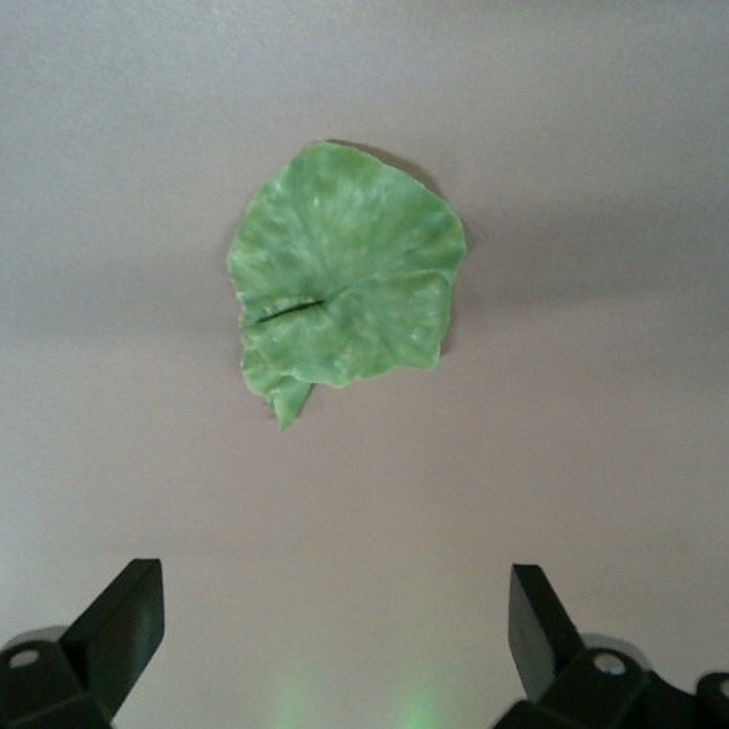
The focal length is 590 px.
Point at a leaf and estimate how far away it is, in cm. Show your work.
Location: (345, 257)
Edges: (243, 308), (458, 221)
Span in pixels = sqrt((458 - 243)^2 + (308 - 221)^2) = 232 px
True span: about 10.9 cm
Depth = focal length * true span / span in pixels = 590 * 10.9 / 232 = 27.7 cm
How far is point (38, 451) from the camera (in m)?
0.357
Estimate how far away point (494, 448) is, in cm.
32.8
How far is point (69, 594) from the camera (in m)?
0.443
